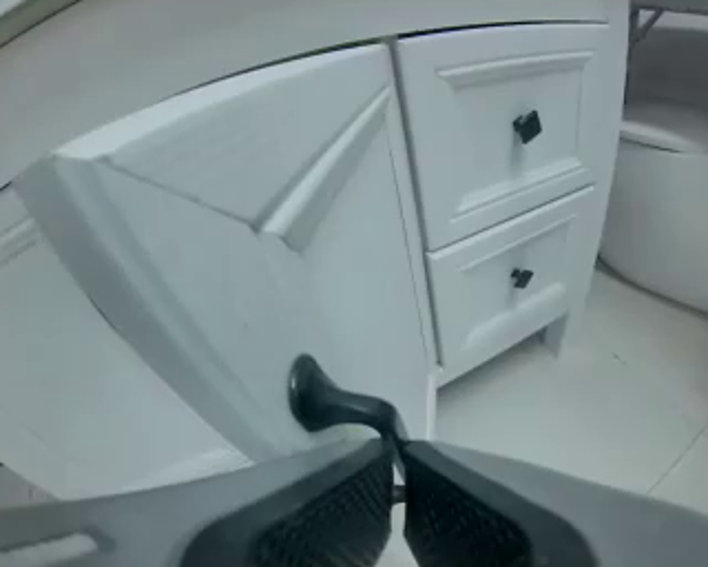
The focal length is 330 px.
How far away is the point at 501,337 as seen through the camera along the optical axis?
0.535 m

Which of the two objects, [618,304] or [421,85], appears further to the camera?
[618,304]

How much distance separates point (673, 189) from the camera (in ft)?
1.725

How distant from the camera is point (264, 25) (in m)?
0.209

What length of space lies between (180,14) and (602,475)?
860 millimetres

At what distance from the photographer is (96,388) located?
32.5 centimetres

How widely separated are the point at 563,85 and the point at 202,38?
1.223 feet

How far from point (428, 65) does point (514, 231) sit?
0.244m

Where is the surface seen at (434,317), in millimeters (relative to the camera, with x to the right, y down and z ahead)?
(110, 48, 448)

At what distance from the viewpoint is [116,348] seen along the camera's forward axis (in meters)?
0.311

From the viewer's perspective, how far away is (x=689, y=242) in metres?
0.554

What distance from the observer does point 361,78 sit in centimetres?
24.8

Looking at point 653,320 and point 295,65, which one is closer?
point 295,65

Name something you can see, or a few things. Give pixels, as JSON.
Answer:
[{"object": "small dark curved handle", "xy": [326, 390]}, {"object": "white panelled cabinet door", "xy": [211, 262]}]

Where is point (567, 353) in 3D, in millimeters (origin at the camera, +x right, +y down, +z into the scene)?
(495, 168, 680)

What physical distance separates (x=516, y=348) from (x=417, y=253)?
1.648 feet

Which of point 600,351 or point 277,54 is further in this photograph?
point 600,351

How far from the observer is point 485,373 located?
2.314 ft
